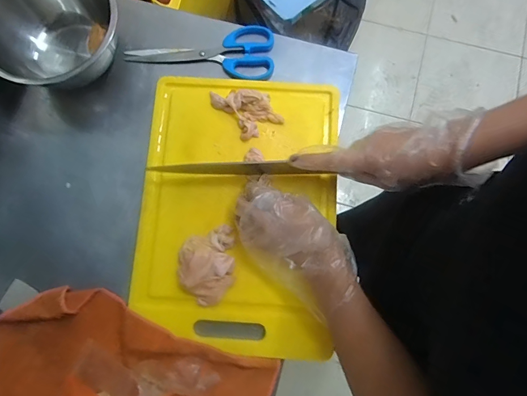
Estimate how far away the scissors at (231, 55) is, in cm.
48.8
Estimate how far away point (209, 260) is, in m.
0.397
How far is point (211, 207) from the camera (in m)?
0.421
